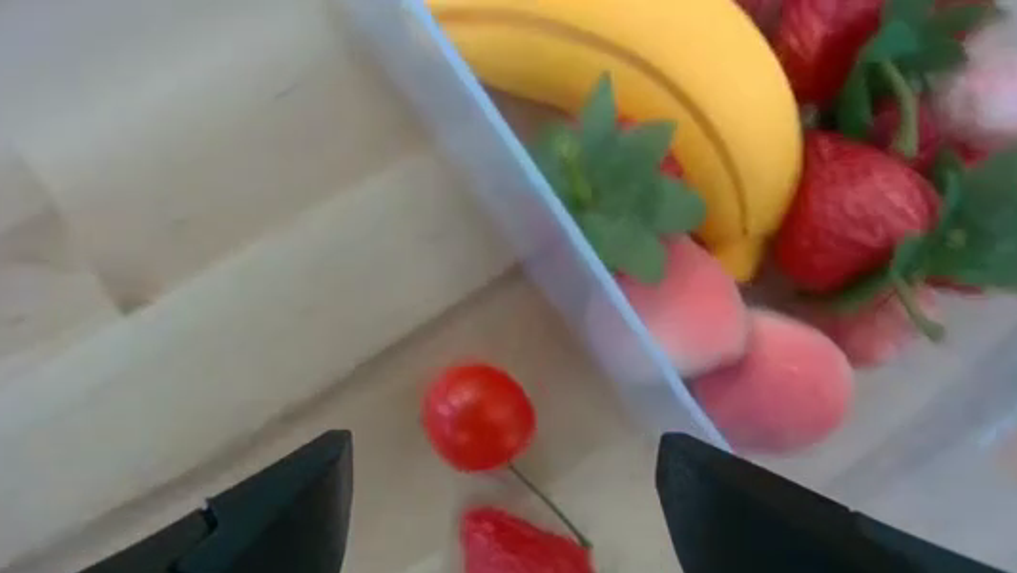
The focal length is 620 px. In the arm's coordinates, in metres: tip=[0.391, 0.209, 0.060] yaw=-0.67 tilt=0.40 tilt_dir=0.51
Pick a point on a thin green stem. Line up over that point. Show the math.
Thin green stem: at (512, 468)
Spot straight below the gripper: (473, 437)
Gap right in the image ~ 0.012 m
Gap up in the image ~ -0.010 m
Image right, in the arm's axes = (cos(yaw), sin(yaw)) = (cos(-0.67), sin(-0.67)) = (0.784, -0.621)
Image up, in the arm's axes = (-sin(yaw), cos(yaw)) = (0.621, 0.784)
Move = gap right * image right + gap up * image up = 0.012 * (0.784, -0.621) + (-0.010) * (0.621, 0.784) = (0.003, -0.015) m
New position = tip + move = (0.391, 0.209) + (0.003, -0.015) = (0.394, 0.194) m
Distance to move = sqrt(0.003**2 + (-0.015)**2) = 0.015 m
Lined up to begin with (within 0.02 m)? 0.015 < 0.02, so yes
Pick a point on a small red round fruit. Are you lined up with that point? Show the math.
Small red round fruit: at (477, 411)
Spot straight below the gripper: (473, 437)
Gap right in the image ~ 0.000 m
Gap up in the image ~ 0.006 m
Image right, in the arm's axes = (cos(yaw), sin(yaw)) = (cos(-0.67), sin(-0.67)) = (0.784, -0.621)
Image up, in the arm's axes = (-sin(yaw), cos(yaw)) = (0.621, 0.784)
Move = gap right * image right + gap up * image up = 0.000 * (0.784, -0.621) + 0.006 * (0.621, 0.784) = (0.004, 0.005) m
New position = tip + move = (0.391, 0.209) + (0.004, 0.005) = (0.395, 0.214) m
Distance to move = sqrt(0.004**2 + 0.005**2) = 0.006 m
Lined up (within 0.02 m)? 0.006 < 0.02, so yes
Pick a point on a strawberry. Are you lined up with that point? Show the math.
Strawberry: at (863, 207)
Spot straight below the gripper: (473, 437)
Gap right in the image ~ 0.078 m
Gap up in the image ~ 0.050 m
Image right, in the arm's axes = (cos(yaw), sin(yaw)) = (cos(-0.67), sin(-0.67)) = (0.784, -0.621)
Image up, in the arm's axes = (-sin(yaw), cos(yaw)) = (0.621, 0.784)
Move = gap right * image right + gap up * image up = 0.078 * (0.784, -0.621) + 0.050 * (0.621, 0.784) = (0.092, -0.009) m
New position = tip + move = (0.391, 0.209) + (0.092, -0.009) = (0.483, 0.200) m
Distance to move = sqrt(0.092**2 + (-0.009)**2) = 0.092 m
Lined up (within 0.02 m)? 0.092 >= 0.02, so no
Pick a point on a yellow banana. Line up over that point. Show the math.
Yellow banana: at (682, 50)
Spot straight below the gripper: (473, 437)
Gap right in the image ~ 0.036 m
Gap up in the image ~ 0.078 m
Image right, in the arm's axes = (cos(yaw), sin(yaw)) = (cos(-0.67), sin(-0.67)) = (0.784, -0.621)
Image up, in the arm's axes = (-sin(yaw), cos(yaw)) = (0.621, 0.784)
Move = gap right * image right + gap up * image up = 0.036 * (0.784, -0.621) + 0.078 * (0.621, 0.784) = (0.077, 0.039) m
New position = tip + move = (0.391, 0.209) + (0.077, 0.039) = (0.468, 0.248) m
Distance to move = sqrt(0.077**2 + 0.039**2) = 0.086 m
Lined up to begin with (within 0.02 m)? 0.086 >= 0.02, so no
